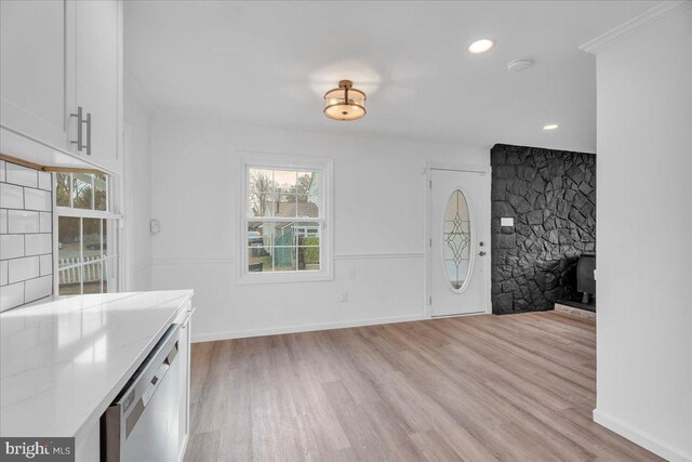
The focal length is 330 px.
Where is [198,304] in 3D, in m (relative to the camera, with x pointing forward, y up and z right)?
(3.48, -0.78, -1.56)

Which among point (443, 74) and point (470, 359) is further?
point (470, 359)

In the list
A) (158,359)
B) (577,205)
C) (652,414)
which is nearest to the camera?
(158,359)

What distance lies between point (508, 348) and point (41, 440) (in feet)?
11.7

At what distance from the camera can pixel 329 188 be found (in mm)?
3939

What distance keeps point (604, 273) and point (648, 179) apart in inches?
23.3

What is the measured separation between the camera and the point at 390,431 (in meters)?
1.97

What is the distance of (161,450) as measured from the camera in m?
1.18

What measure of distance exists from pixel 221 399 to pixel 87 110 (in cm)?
197

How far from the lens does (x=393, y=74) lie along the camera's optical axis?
2484 mm

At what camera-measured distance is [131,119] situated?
105 inches

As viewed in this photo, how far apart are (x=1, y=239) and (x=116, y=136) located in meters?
0.61

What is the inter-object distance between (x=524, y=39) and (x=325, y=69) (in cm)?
131

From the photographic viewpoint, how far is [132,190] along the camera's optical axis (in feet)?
8.80

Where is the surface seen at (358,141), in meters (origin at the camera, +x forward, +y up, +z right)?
(4.09, 1.12, 0.15)

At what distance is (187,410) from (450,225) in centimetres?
373

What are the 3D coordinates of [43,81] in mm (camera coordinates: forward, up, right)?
(1021, 464, -939)

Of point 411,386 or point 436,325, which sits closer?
point 411,386

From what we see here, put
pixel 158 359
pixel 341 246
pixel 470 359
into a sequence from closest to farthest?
pixel 158 359, pixel 470 359, pixel 341 246

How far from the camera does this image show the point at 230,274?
141 inches

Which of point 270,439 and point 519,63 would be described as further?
point 519,63

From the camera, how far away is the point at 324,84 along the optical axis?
8.69 ft

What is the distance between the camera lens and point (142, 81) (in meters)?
2.63
